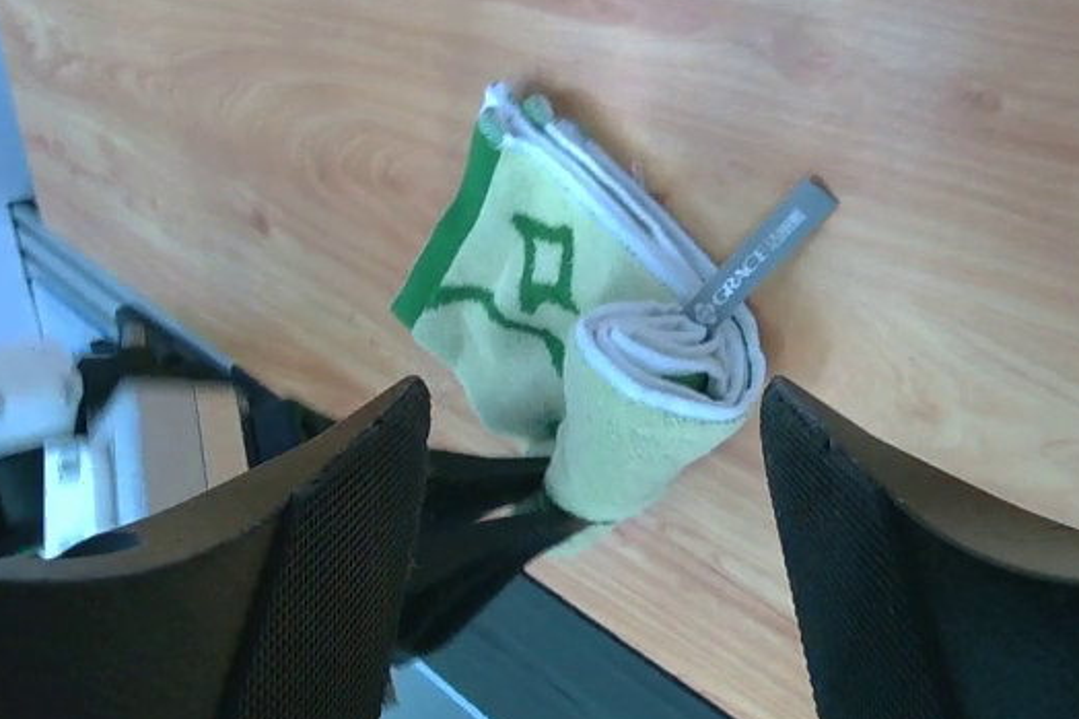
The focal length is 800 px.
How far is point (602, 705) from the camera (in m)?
0.376
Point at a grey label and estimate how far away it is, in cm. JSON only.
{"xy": [810, 202], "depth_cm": 23.1}
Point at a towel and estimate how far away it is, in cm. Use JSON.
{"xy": [550, 285], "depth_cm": 28.9}
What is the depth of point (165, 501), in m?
0.158
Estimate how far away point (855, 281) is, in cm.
23.3
